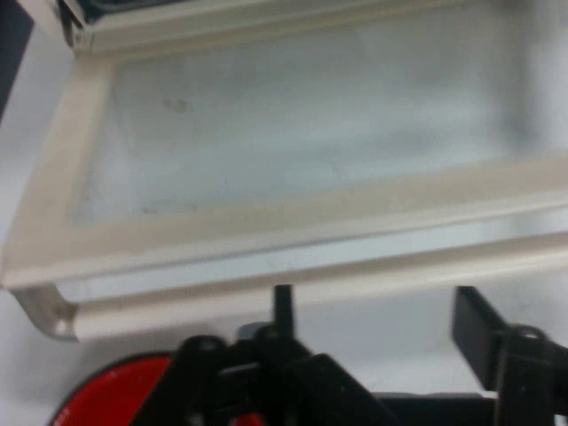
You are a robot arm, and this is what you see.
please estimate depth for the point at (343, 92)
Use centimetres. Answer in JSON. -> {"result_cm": 43.4}
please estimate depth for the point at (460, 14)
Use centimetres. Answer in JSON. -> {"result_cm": 43.9}
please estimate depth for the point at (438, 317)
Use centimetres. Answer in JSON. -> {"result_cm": 39.1}
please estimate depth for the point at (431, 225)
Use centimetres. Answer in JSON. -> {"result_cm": 25.4}
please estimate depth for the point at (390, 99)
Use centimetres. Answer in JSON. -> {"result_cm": 43.0}
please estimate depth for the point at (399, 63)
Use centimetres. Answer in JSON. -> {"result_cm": 43.6}
